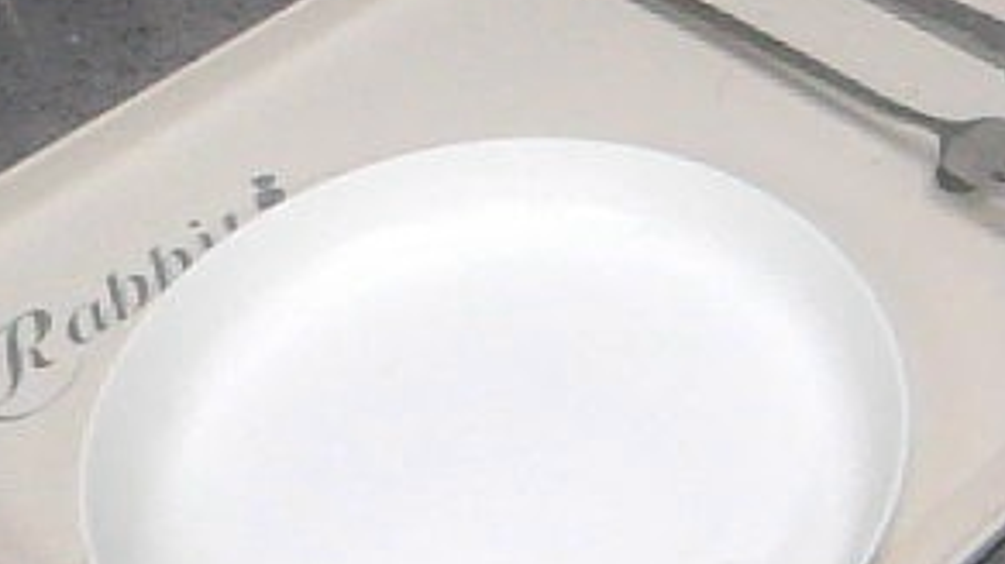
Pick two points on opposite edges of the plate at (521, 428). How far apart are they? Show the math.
Real span: about 18.2 cm
Edge pixels: (91, 556), (895, 350)
Span in pixels = sqrt((895 - 91)^2 + (556 - 350)^2) = 830 px
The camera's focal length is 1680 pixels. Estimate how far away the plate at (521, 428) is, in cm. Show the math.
Distance = focal length * real span / span in pixels = 1680 * 18.2 / 830 = 36.8 cm
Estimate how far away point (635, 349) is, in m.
0.408
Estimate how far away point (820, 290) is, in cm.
40.0
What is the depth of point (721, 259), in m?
0.417
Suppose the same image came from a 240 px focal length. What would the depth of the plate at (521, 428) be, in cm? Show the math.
Distance = focal length * real span / span in pixels = 240 * 18.2 / 830 = 5.3 cm
